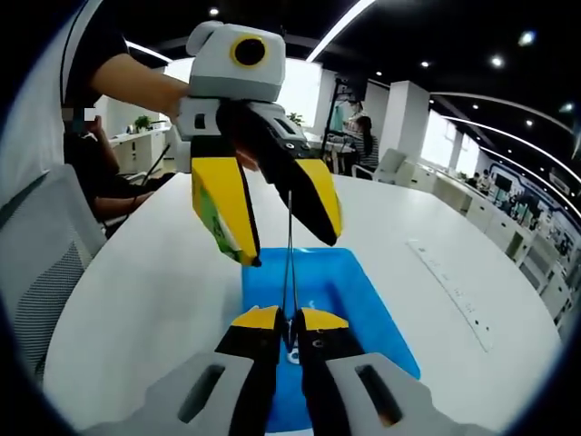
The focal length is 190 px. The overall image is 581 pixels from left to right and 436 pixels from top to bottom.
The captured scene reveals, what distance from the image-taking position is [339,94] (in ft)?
5.207

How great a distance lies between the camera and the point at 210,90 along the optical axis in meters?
0.107

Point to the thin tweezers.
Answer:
[290,232]

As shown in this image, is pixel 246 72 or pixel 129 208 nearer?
pixel 246 72

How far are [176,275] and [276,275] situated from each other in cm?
12.6

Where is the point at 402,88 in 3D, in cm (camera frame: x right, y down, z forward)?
(240.9, -291.1, 290.0)

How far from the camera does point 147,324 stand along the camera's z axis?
0.431ft

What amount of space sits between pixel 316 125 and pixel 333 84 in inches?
44.87

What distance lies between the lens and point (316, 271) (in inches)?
8.60

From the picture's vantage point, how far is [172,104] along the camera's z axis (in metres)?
0.146

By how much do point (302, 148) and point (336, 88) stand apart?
1.949 metres

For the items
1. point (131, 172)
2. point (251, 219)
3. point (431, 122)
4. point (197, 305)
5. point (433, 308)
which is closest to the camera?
point (251, 219)

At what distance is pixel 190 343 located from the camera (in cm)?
13.3

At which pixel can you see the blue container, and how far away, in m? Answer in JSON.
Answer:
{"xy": [372, 327], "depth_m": 0.148}

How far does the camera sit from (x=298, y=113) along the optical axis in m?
3.815

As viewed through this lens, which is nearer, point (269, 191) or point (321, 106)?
point (269, 191)

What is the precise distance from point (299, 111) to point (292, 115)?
118.6 centimetres

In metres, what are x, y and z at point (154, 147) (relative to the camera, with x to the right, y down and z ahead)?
(-2.316, -1.257, 2.447)

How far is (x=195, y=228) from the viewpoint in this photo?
0.953 ft
